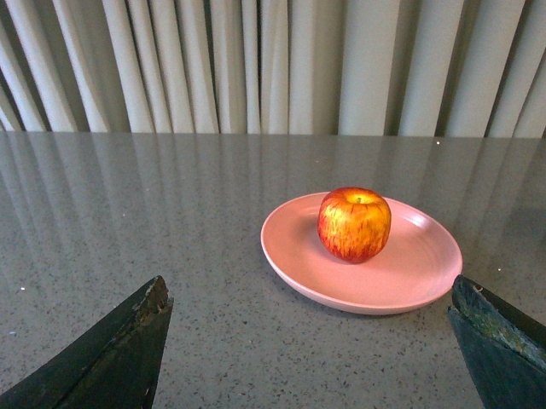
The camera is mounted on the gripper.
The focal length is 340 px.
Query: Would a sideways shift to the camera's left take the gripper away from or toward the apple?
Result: Away from
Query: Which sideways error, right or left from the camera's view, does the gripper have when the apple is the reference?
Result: Left
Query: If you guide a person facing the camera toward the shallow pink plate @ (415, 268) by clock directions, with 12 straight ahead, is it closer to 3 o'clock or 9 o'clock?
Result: 9 o'clock
